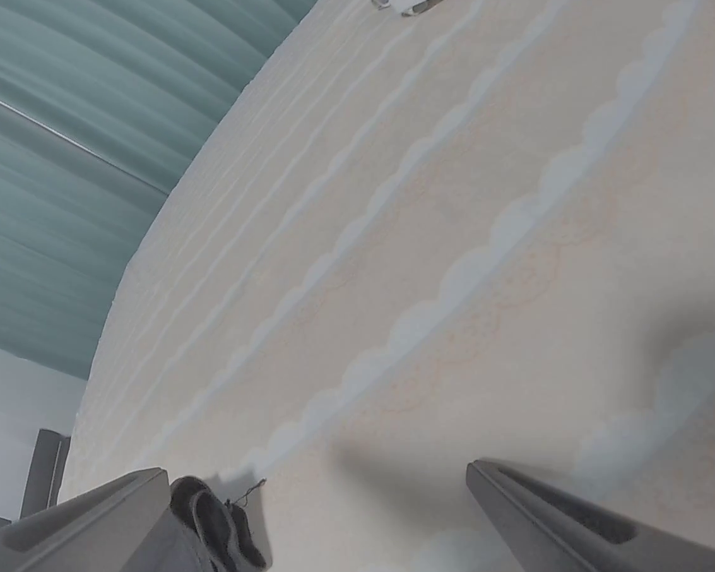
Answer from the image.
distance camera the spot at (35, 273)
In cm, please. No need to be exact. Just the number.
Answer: 130
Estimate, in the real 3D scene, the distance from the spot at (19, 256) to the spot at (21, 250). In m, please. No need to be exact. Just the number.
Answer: 0.04
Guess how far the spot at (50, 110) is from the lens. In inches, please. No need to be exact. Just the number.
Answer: 38
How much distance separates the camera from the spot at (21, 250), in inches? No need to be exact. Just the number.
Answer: 47
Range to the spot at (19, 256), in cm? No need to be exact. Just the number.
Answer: 121
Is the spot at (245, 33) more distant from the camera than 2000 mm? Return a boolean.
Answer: False
